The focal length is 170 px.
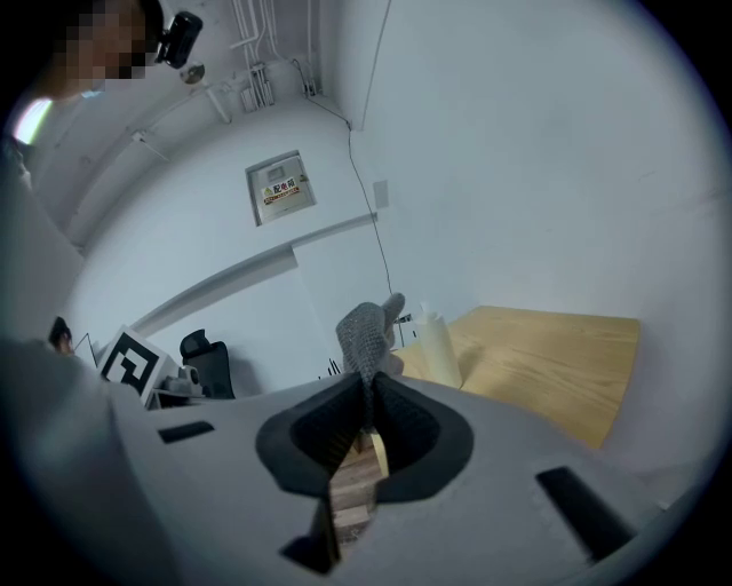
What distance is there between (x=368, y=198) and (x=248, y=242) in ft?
3.008

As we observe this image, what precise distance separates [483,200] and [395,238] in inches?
30.87

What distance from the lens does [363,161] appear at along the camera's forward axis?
1.106 meters

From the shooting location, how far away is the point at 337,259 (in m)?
1.193

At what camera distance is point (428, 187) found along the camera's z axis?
72.0 cm

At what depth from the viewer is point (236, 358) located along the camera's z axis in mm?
1164

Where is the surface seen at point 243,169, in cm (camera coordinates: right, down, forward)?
(-99.8, -95.5, 104.4)

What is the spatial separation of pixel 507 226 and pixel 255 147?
180.3cm

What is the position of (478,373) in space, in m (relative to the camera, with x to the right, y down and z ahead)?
(0.255, 0.195, 0.331)

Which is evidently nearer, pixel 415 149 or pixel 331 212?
pixel 415 149

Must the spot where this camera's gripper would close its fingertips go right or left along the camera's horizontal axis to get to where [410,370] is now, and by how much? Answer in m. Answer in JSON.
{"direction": "right", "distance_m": 0.133}

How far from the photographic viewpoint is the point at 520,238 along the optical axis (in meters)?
0.414

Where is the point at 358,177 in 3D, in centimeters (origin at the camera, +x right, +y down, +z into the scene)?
(-6.5, -83.4, 116.9)

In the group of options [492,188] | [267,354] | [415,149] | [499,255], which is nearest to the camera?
[492,188]

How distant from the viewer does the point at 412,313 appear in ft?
4.189

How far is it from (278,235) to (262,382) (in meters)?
1.181

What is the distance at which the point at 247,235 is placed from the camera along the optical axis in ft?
3.472

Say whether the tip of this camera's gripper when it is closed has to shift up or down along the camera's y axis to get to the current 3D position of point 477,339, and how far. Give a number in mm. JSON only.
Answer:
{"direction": "down", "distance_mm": 103}

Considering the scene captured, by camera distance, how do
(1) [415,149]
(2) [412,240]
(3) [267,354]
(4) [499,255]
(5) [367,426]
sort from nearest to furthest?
(5) [367,426], (4) [499,255], (1) [415,149], (2) [412,240], (3) [267,354]

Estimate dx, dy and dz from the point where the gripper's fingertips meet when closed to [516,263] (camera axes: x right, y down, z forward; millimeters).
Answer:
(499, -135, 355)

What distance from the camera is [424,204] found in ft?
2.625

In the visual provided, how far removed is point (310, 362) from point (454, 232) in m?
1.295

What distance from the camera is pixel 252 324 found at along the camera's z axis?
3.920 ft

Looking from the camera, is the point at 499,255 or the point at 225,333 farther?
the point at 225,333

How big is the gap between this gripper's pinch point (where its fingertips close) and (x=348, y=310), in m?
1.116

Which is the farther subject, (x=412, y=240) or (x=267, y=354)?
(x=267, y=354)

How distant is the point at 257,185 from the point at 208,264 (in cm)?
71.3
